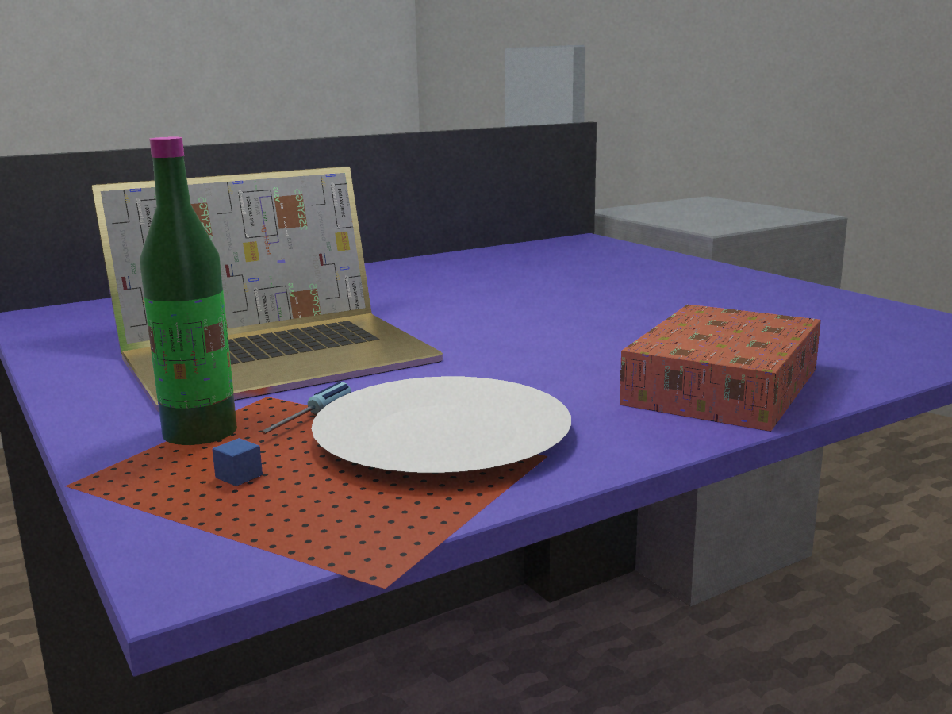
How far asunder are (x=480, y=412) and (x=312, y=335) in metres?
0.365

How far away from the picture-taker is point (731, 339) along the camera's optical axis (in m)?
1.033

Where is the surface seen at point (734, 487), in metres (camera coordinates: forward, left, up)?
(2.082, -0.585, -0.295)

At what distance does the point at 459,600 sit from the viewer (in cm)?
212.2

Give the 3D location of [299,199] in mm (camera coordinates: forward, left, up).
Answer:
(1319, 253, 226)

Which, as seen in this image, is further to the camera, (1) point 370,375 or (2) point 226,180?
(2) point 226,180

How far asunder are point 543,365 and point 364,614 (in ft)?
3.425

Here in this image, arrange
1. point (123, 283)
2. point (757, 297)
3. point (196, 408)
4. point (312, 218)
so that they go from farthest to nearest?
point (757, 297) → point (312, 218) → point (123, 283) → point (196, 408)

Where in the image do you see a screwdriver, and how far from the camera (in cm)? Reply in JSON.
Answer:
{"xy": [316, 402], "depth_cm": 99.5}

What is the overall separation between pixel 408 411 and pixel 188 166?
793 millimetres

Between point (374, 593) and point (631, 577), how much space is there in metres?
1.632

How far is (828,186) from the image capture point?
3.259 metres

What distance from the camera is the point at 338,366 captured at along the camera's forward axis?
3.717 ft

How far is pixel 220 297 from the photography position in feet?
3.016

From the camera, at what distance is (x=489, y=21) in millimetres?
3980

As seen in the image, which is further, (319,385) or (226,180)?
(226,180)

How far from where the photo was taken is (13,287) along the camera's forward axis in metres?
1.464

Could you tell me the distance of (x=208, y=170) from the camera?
1578 millimetres

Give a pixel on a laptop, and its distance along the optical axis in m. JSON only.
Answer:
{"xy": [266, 279], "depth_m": 1.298}
